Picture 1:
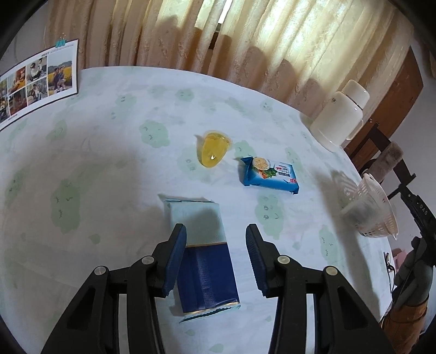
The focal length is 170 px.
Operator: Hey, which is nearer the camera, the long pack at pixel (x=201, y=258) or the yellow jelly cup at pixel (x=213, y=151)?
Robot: The long pack.
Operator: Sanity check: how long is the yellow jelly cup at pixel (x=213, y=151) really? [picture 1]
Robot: 5.0 centimeters.
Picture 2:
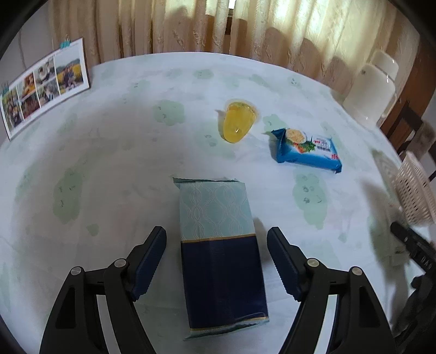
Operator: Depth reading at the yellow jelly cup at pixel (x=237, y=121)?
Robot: 17.4 centimeters.
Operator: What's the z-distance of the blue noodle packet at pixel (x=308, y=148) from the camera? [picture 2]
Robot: 17.1 centimeters.
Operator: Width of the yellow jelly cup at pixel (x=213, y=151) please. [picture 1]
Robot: 3.2 centimeters.
